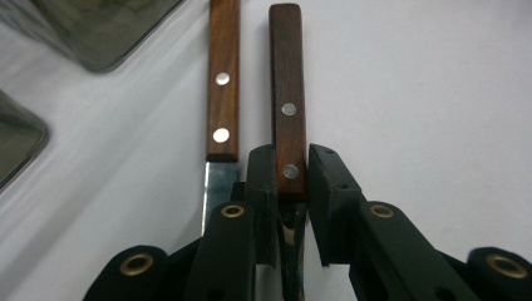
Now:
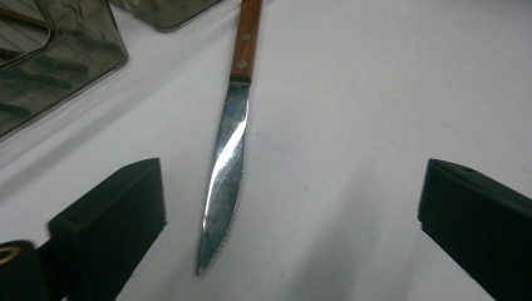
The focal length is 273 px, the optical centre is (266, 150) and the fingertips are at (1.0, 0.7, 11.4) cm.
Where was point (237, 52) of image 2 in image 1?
[212, 112]
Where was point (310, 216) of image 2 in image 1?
out of view
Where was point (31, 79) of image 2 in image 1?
out of view
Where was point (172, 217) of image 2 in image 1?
out of view
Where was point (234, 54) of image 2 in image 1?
[207, 114]
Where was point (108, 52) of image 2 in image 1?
[13, 133]
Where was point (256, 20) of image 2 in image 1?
[235, 43]
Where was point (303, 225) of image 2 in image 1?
out of view
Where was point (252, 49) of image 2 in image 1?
[234, 101]
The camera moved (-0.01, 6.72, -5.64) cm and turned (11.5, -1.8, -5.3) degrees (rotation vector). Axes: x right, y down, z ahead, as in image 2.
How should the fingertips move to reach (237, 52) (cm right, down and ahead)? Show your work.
Same point in image 1: (212, 112)
Lens distortion: small
Without the rotation = (212, 112) rotated by (-11.5, 1.8, 5.3) degrees = (222, 163)
Shift in y = 163 - 52 = 111 px
Pixels from centre = 163 - 150 = 13 px
Depth = (focal length * move down - pixels from centre * move ahead) / shift = (273 * 6.72 - 13 * (-5.64)) / 111 = (1834.56 - (-73.32)) / 111 = 1907.88 / 111 = 17.2 cm
Right of the camera = (x - centre x) * depth / focal length = (237 - 266) * 17.2 / 273 = -1.8 cm
Down from the camera = (y - centre y) * depth / focal length = (52 - 150) * 17.2 / 273 = -6.2 cm
From the fingertips = (right, down, depth) - fingertips = (-1.8, -6.2, 17.2) - (1.0, 0.7, 11.4) = (-2.8, -6.9, 5.8) cm
Is that point where the fingertips would close? no
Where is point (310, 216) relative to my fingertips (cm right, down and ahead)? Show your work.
Same point in image 1: out of view, so can't triangulate
Estimated depth ≈ 12.8 cm
Right of the camera = (x - centre x) * depth / focal length = (310 - 266) * 12.8 / 273 = 2.1 cm
Down from the camera = (y - centre y) * depth / focal length = (216 - 150) * 12.8 / 273 = 3.1 cm
From the fingertips = (right, down, depth) - fingertips = (2.1, 3.1, 12.8) - (1.0, 0.7, 11.4) = (1.1, 2.4, 1.4) cm
Is that point where the fingertips would close? no
